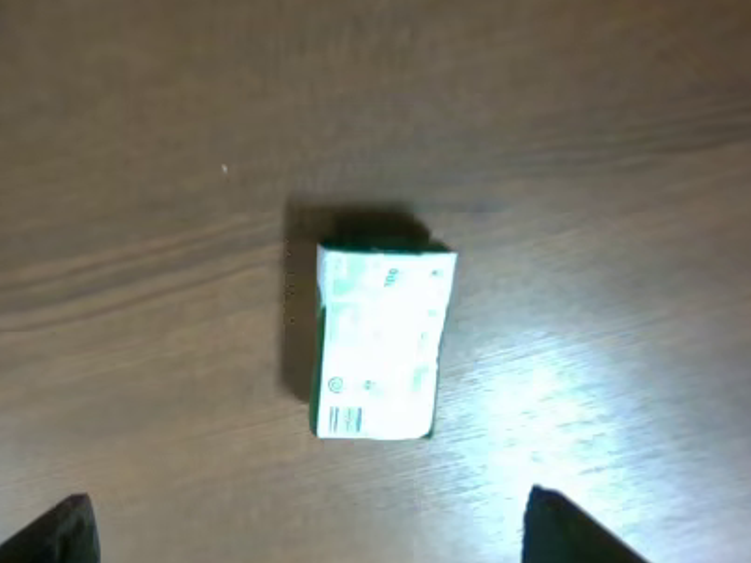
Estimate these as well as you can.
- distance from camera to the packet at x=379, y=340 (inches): 10
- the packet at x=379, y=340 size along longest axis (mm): 85
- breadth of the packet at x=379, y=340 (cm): 5
